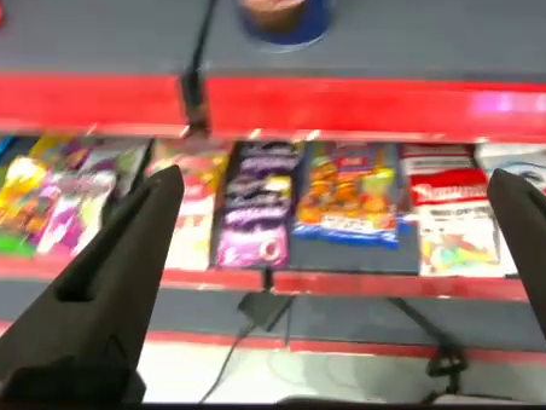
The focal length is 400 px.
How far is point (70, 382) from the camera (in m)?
0.06
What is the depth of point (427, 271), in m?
0.60
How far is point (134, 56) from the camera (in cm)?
26.0
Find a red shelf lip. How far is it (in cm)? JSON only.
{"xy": [265, 107], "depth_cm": 25.6}
